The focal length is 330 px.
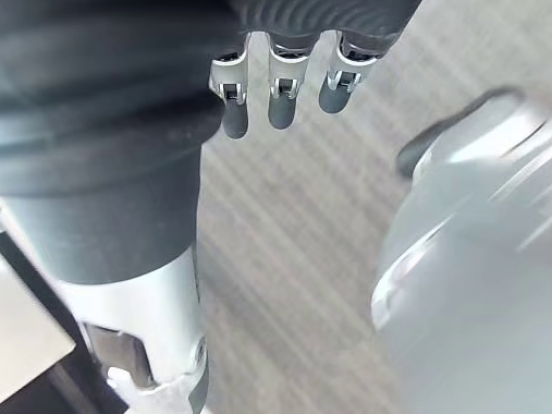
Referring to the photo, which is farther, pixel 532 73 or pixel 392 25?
pixel 532 73

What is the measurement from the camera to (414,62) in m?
0.567

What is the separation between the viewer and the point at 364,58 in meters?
0.150

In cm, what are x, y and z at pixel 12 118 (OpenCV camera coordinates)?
(-3.9, -1.3, 4.5)

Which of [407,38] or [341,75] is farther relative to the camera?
[407,38]

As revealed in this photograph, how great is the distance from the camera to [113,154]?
2.00 inches

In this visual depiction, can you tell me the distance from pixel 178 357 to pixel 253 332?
0.737 meters

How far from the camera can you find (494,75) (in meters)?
0.542

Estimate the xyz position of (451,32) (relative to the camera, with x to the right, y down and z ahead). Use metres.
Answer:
(0.266, -0.267, 0.546)

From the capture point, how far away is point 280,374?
2.500 feet

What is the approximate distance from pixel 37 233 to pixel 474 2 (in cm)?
65.8

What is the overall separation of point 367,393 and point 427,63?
64.2cm

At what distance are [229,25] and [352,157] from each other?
0.582 metres

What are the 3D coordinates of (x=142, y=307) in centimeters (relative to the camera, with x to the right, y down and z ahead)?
(-2.8, 2.1, 6.6)

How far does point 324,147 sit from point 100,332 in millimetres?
595

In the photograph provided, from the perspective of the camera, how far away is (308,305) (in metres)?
0.705

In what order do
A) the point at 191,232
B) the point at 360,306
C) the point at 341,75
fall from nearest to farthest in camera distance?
the point at 191,232 < the point at 341,75 < the point at 360,306

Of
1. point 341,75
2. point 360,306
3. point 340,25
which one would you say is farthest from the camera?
point 360,306

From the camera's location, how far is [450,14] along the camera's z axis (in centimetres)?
54.2

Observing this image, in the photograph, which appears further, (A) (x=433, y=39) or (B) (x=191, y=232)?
(A) (x=433, y=39)

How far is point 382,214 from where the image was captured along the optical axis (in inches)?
24.59

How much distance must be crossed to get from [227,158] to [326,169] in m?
0.208

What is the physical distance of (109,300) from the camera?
0.207 ft
